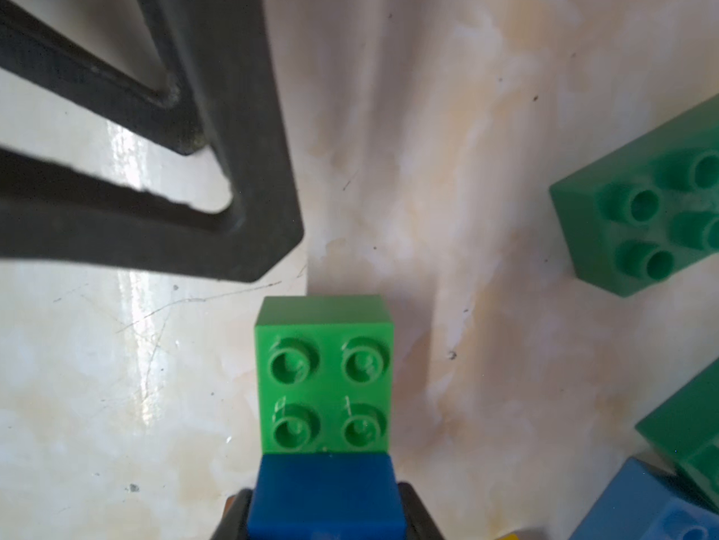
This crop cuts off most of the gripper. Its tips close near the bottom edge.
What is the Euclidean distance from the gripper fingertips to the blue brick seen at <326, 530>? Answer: 2.0 cm
